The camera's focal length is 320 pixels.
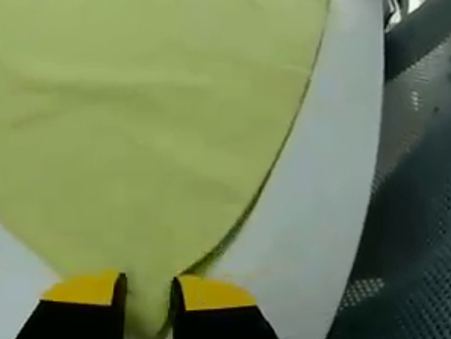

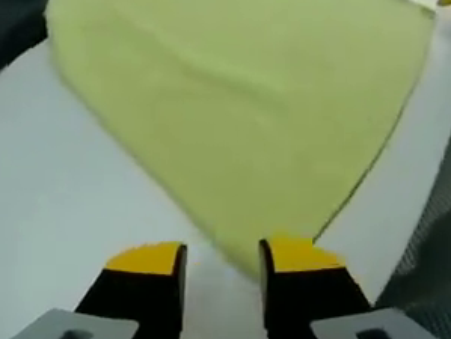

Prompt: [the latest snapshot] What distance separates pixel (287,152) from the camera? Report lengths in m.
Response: ~0.193 m

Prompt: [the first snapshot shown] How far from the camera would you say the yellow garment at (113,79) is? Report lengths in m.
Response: ~0.171 m

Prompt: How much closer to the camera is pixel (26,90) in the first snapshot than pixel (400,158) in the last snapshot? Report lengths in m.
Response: 0.045 m

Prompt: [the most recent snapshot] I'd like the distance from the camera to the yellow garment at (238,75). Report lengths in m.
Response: ~0.218 m

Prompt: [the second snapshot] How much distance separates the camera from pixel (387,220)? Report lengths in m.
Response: ~0.179 m

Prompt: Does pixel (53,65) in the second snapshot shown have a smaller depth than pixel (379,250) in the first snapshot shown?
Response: no

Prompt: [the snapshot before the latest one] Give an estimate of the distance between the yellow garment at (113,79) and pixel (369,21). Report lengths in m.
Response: ~0.247 m

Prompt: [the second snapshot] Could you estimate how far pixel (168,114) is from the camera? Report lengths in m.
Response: ~0.197 m

